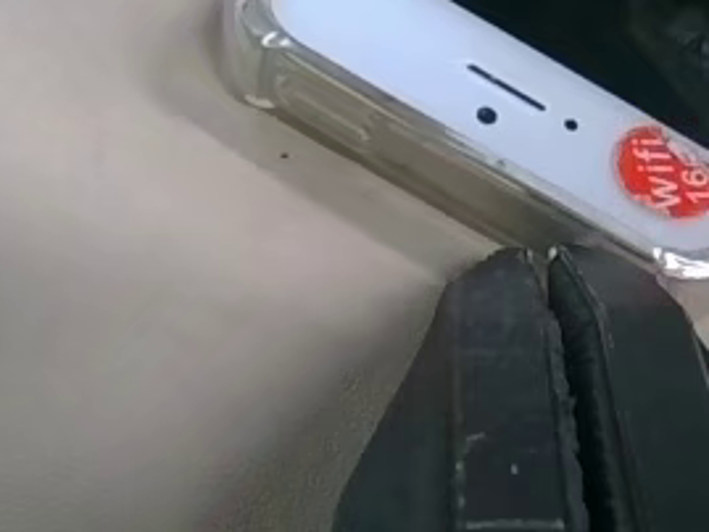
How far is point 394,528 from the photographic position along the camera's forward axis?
6.3cm

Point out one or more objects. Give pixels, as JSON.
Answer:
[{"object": "clear plastic phone case", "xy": [259, 53]}]

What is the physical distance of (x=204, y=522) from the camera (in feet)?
0.296

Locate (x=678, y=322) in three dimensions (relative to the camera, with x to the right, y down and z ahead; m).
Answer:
(0.026, 0.005, 0.082)

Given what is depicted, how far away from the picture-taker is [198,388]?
9.7 cm

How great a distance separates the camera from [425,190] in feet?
0.358

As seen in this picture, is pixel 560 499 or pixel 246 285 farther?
pixel 246 285

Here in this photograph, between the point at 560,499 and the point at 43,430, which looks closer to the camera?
the point at 560,499

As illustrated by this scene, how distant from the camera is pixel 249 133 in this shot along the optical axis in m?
0.111

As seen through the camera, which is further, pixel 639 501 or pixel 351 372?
pixel 351 372

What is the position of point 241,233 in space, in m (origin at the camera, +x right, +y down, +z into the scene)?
(-0.011, -0.003, 0.106)

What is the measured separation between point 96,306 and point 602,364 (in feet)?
0.160

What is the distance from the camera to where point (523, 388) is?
0.071 metres

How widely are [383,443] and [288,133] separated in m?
0.051

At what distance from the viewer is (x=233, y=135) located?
0.364 ft

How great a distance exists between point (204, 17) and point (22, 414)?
1.92 inches

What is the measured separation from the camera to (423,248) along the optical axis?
0.361 feet

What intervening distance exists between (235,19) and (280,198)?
0.74 inches
